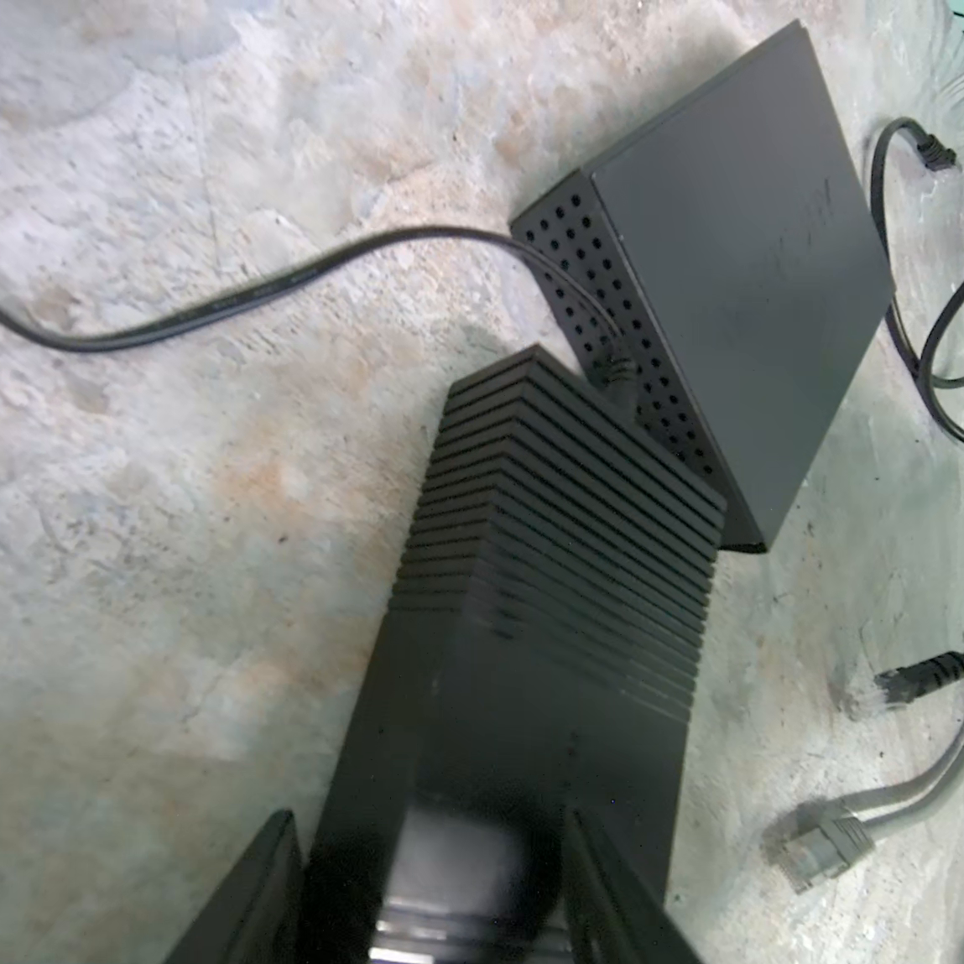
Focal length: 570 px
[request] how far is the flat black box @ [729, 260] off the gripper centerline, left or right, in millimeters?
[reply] 83 mm to the right
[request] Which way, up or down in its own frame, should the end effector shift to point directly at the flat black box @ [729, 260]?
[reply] up
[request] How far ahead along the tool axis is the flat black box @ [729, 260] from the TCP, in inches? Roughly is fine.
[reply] 4 in
